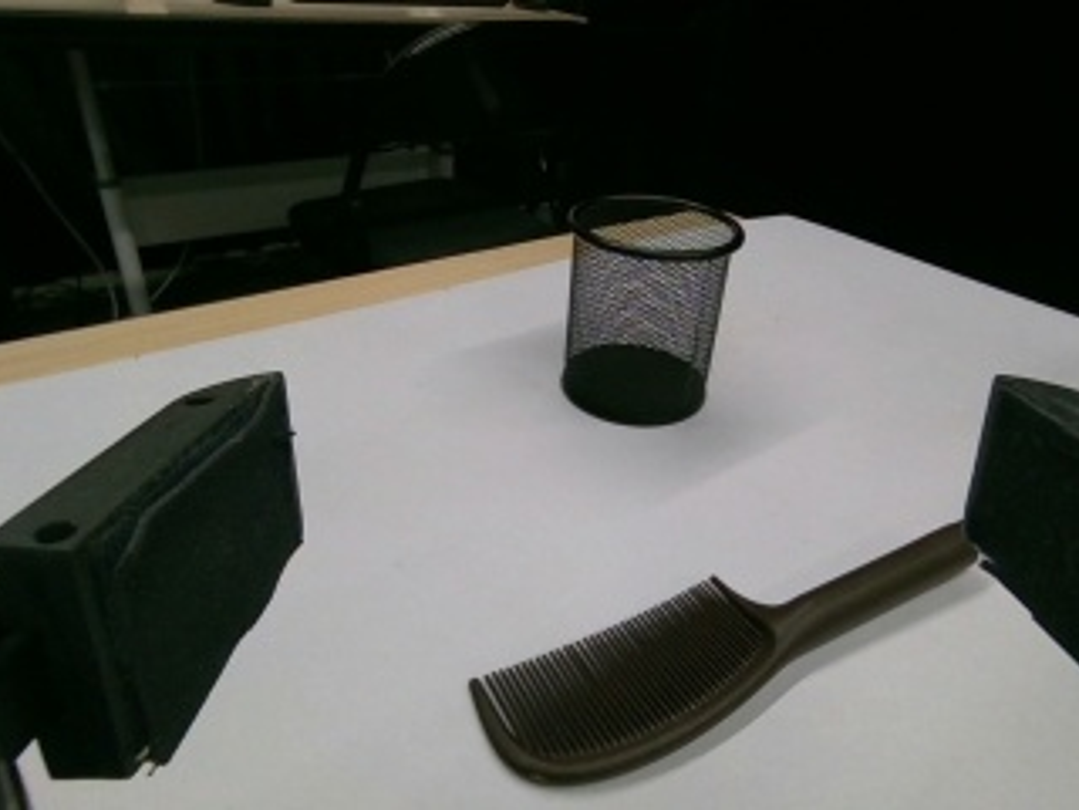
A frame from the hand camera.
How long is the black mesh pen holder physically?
around 12 centimetres
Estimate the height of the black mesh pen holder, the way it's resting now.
around 10 centimetres
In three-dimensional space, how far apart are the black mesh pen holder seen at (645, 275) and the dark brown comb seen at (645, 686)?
around 19 centimetres
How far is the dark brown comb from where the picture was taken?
around 25 centimetres
